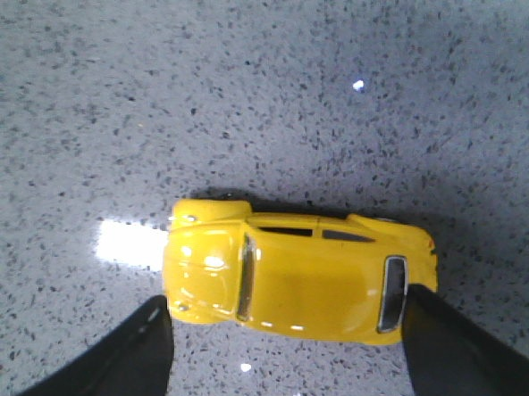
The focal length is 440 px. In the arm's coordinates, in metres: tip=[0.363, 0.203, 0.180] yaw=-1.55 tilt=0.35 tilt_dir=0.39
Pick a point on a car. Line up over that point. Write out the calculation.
Car: at (298, 276)
Where the gripper would land: (305, 296)
Gap right in the picture ≈ -0.002 m
Gap up in the picture ≈ 0.007 m
Picture right, in the arm's axes = (cos(yaw), sin(yaw)) = (cos(-1.55), sin(-1.55)) = (0.021, -1.000)
Picture up, in the arm's axes = (-sin(yaw), cos(yaw)) = (1.000, 0.021)
Move = gap right * picture right + gap up * picture up = -0.002 * (0.021, -1.000) + 0.007 * (1.000, 0.021) = (0.007, 0.002) m
Goal = tip + move = (0.363, 0.203) + (0.007, 0.002) = (0.370, 0.205) m
Distance to move = sqrt(0.007^2 + 0.002^2) = 0.007 m
Already lined up (within 0.02 m)? 0.007 < 0.02, so yes
